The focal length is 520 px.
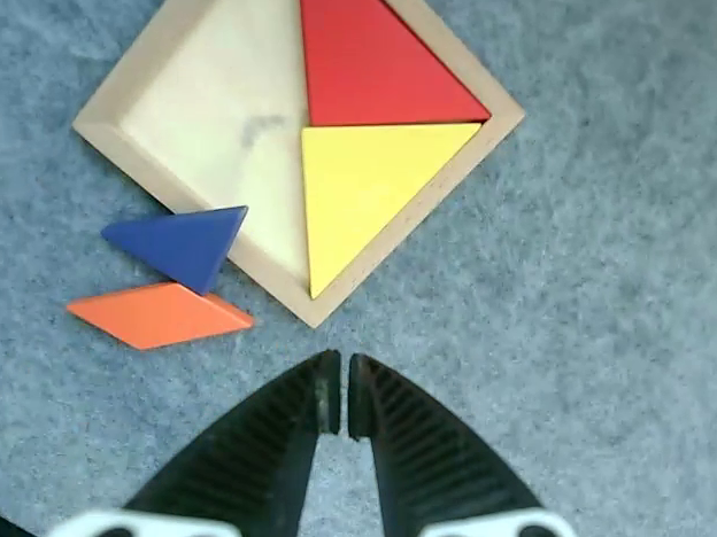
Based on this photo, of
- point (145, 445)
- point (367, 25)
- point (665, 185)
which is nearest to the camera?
point (367, 25)

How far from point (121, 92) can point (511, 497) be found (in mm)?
186

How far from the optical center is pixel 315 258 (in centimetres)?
20.8

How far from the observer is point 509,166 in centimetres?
20.7

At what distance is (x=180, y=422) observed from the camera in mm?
237

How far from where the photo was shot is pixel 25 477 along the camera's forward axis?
24.3 centimetres

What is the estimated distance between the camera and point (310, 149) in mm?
195

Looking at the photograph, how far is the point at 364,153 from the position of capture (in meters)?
0.196

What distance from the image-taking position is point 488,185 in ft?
0.688

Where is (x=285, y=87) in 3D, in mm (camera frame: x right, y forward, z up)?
(-27, 196, 68)

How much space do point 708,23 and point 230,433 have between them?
221 mm

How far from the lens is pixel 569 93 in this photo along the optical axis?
199 mm

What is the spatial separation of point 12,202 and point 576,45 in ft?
0.746

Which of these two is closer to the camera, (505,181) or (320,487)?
(505,181)

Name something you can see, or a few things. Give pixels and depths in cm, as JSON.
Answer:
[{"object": "tray", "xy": [200, 95], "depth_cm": 19.7}]

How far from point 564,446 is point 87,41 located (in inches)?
10.37

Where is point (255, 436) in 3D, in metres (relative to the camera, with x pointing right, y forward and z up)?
(-0.018, 0.094, -0.030)
